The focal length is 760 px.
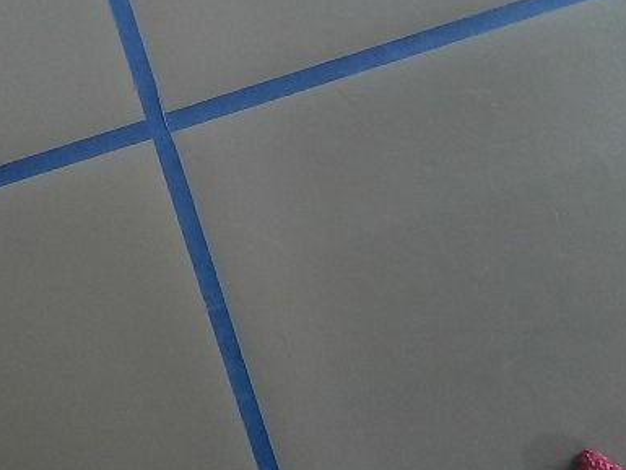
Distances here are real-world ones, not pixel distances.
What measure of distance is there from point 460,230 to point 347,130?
7.4 centimetres

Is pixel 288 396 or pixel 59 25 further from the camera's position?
pixel 288 396

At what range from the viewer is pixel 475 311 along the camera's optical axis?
0.384 metres

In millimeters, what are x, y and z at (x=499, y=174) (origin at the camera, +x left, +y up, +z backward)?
(-91, 30, -380)

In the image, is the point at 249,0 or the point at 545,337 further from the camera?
the point at 545,337

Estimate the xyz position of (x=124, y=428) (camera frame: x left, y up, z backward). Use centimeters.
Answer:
(9.3, -9.5, -37.3)

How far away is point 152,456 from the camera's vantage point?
37.5cm

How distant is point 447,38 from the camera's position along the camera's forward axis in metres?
0.372

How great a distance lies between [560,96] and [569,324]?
0.368ft

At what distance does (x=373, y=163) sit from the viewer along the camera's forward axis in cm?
37.3

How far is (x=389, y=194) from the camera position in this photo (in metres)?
0.375

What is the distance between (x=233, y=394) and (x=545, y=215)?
0.177m

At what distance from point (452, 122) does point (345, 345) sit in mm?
121

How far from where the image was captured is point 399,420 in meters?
0.386

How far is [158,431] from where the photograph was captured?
0.374 meters

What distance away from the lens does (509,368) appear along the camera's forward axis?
38.8 cm

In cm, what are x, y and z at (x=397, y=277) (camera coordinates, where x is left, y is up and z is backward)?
(-4.1, -2.0, -37.9)

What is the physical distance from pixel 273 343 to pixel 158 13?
0.171 m

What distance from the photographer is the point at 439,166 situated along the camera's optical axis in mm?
377

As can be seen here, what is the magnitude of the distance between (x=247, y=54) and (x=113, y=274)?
126 mm

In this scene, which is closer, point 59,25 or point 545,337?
point 59,25
